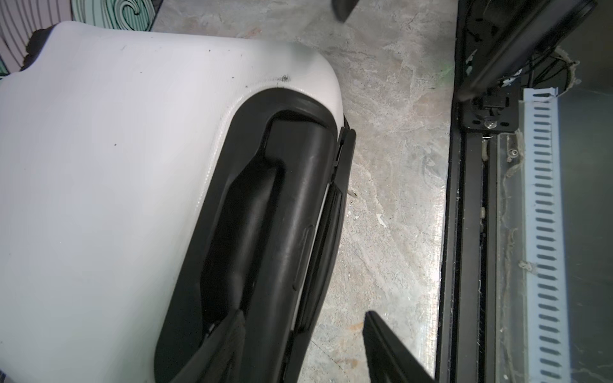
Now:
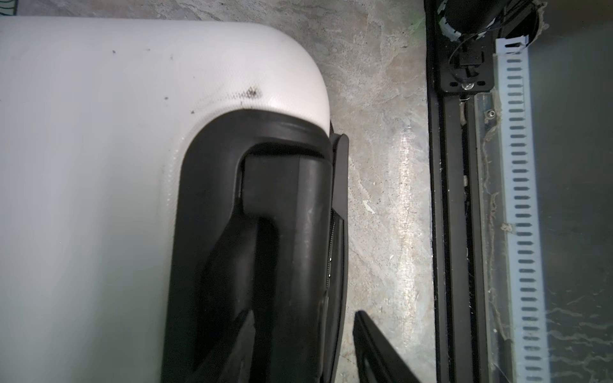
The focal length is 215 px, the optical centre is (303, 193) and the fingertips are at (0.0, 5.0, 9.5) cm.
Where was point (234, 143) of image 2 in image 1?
[268, 108]
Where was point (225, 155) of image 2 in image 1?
[261, 114]
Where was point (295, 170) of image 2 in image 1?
[304, 130]
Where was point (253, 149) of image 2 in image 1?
[279, 114]
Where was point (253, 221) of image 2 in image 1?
[272, 174]
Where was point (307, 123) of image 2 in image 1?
[319, 103]
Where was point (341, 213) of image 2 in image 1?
[341, 188]
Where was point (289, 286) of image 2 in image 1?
[285, 207]
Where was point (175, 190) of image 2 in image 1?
[225, 130]
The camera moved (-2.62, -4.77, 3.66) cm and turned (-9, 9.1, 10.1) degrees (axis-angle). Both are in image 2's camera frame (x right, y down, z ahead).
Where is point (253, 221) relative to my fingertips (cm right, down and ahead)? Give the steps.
Match in image 1: (272, 174)
Lens distortion: small
Without the rotation = (272, 174) rotated by (9, -9.1, -10.1) degrees = (229, 147)
Parallax in y = 147 - 221 = -74 px
Pixels from centre = 147 - 193 = -46 px
Depth = (focal length * move down - pixels from centre * move ahead) / parallax = (215 * (-4.77) - (-46) * 3.66) / (-74) = (-1025.55 - (-168.36)) / (-74) = -857.19 / (-74) = 11.6 cm
Right of the camera = (x - centre x) * depth / focal length = (253 - 303) * 11.6 / 215 = -2.7 cm
Down from the camera = (y - centre y) * depth / focal length = (221 - 193) * 11.6 / 215 = 1.5 cm
From the fingertips = (right, down, depth) - fingertips = (-2.7, 1.5, 11.6) - (0.0, 5.0, 9.5) = (-2.7, -3.5, 2.1) cm
Between the fingers? no
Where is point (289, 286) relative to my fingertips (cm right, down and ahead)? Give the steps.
Match in image 1: (285, 207)
Lens distortion: small
Without the rotation = (285, 207) rotated by (9, -9.1, -10.1) degrees = (250, 179)
Parallax in y = 179 - 286 = -107 px
Pixels from centre = 179 - 193 = -14 px
Depth = (focal length * move down - pixels from centre * move ahead) / parallax = (215 * (-4.77) - (-14) * 3.66) / (-107) = (-1025.55 - (-51.24)) / (-107) = -974.31 / (-107) = 9.1 cm
Right of the camera: about -0.6 cm
Down from the camera: about 3.7 cm
From the fingertips = (right, down, depth) - fingertips = (-0.6, 3.7, 9.1) - (0.0, 5.0, 9.5) = (-0.6, -1.3, -0.4) cm
Between the fingers? maybe
